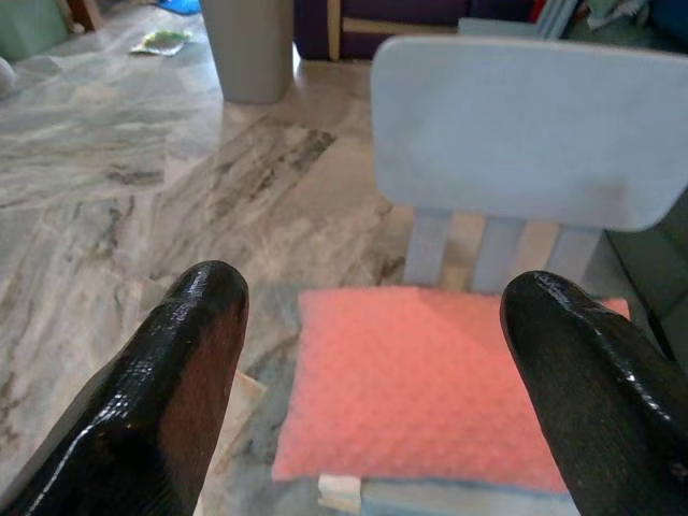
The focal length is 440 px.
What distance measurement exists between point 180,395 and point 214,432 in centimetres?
2.2

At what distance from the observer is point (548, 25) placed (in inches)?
52.07

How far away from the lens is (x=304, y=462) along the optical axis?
45.6 cm

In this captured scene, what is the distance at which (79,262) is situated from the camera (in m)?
1.077

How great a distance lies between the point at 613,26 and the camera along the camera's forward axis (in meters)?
1.109

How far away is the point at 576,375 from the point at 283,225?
1.137 metres

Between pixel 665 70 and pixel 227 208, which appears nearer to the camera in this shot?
pixel 665 70

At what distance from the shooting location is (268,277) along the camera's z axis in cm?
106.2

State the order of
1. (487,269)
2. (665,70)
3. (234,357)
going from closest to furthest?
(234,357) → (665,70) → (487,269)

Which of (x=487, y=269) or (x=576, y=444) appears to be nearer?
(x=576, y=444)

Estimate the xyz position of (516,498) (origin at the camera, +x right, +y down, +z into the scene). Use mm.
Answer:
(181, 260, 470)

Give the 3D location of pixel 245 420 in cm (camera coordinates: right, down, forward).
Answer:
(-19.5, 31.2, 83.4)

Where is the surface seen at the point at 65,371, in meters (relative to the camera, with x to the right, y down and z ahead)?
(-0.573, 0.232, 0.886)

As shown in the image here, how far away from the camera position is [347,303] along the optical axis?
22.71 inches

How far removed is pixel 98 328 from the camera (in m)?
0.954

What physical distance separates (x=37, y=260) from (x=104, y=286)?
0.210m

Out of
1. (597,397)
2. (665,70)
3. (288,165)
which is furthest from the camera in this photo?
(288,165)

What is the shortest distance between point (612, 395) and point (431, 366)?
0.445 meters

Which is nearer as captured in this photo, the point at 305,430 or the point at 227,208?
the point at 305,430

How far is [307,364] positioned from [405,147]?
0.902 ft

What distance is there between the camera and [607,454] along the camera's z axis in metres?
0.066

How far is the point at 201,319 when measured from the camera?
0.254ft

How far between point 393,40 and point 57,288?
977mm
